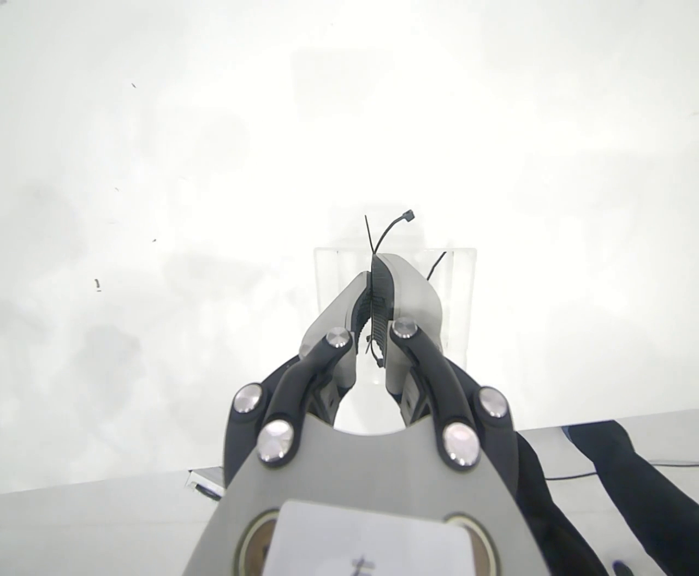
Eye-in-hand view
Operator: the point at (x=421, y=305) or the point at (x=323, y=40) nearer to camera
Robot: point at (x=421, y=305)
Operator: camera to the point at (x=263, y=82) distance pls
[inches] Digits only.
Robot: 6.4
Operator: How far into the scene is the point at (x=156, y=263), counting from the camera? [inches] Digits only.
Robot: 8.1
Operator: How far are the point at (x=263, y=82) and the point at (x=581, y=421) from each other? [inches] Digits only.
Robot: 13.4
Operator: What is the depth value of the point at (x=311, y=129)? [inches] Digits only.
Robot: 6.5
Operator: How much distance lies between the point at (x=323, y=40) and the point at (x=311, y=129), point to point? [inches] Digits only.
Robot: 2.0
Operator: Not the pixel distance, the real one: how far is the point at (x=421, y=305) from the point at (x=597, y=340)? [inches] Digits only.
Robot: 6.4
